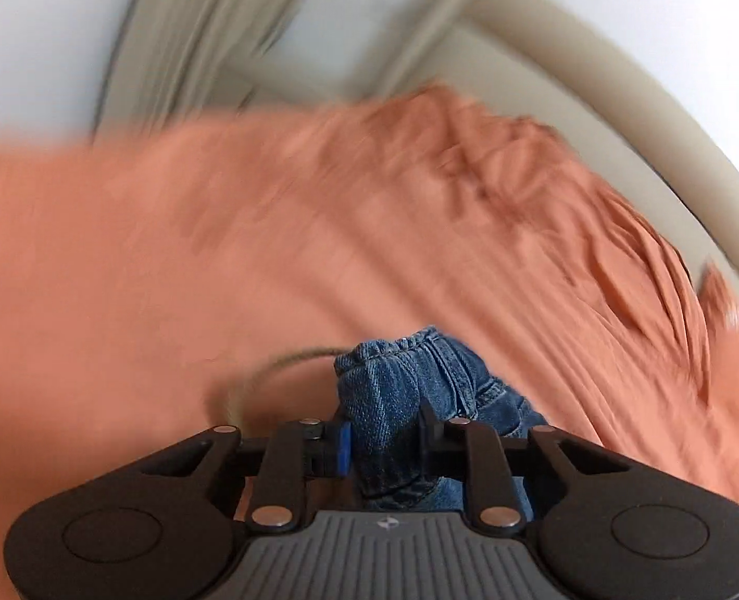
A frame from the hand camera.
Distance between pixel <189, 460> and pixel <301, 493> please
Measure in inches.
1.3
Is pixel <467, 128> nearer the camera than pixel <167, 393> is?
no
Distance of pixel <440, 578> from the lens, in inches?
1.8
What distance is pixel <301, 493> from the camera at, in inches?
2.7
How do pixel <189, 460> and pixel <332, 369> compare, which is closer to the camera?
pixel <189, 460>
